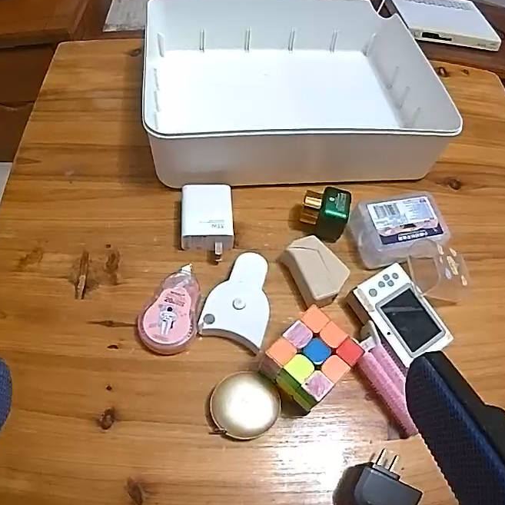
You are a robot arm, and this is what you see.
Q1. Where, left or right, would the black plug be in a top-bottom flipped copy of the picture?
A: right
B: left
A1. A

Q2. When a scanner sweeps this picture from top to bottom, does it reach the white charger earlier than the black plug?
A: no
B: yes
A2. B

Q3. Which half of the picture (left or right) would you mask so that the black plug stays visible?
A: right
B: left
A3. B

